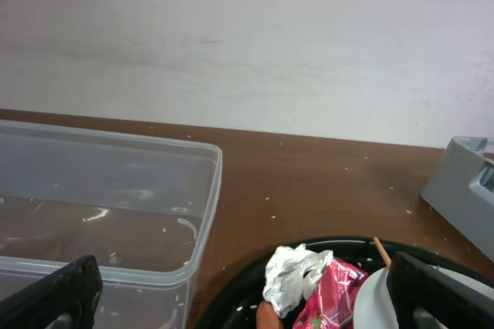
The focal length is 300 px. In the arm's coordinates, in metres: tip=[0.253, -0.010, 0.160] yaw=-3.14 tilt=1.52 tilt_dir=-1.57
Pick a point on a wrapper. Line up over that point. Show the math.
Wrapper: at (315, 279)
Going straight down, the gripper lands: below the image
Offset right in the image ≈ 0.081 m
Offset up in the image ≈ 0.123 m
Image right, in the arm's axes = (cos(yaw), sin(yaw)) = (cos(-3.14), sin(-3.14)) = (-1.000, -0.002)
Image up, in the arm's axes = (-sin(yaw), cos(yaw)) = (0.002, -1.000)
Move = offset right × image right + offset up × image up = 0.081 × (-1.000, -0.002) + 0.123 × (0.002, -1.000) = (-0.081, -0.123) m
Goal = tip + move = (0.253, -0.010) + (-0.081, -0.123) = (0.172, -0.133) m
Distance to move = √((-0.081)² + (-0.123)²) = 0.147 m
Lined up to begin with (within 0.02 m)? 0.147 ≥ 0.02, so no
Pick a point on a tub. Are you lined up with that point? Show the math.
Tub: at (91, 211)
Going straight down, the gripper lands: below the image
Offset right in the image ≈ -0.175 m
Offset up in the image ≈ 0.223 m
Image right, in the arm's axes = (cos(yaw), sin(yaw)) = (cos(-3.14), sin(-3.14)) = (-1.000, -0.002)
Image up, in the arm's axes = (-sin(yaw), cos(yaw)) = (0.002, -1.000)
Move = offset right × image right + offset up × image up = -0.175 × (-1.000, -0.002) + 0.223 × (0.002, -1.000) = (0.175, -0.223) m
Goal = tip + move = (0.253, -0.010) + (0.175, -0.223) = (0.428, -0.233) m
Distance to move = √(0.175² + (-0.223)²) = 0.283 m
Lined up (within 0.02 m)? 0.283 ≥ 0.02, so no
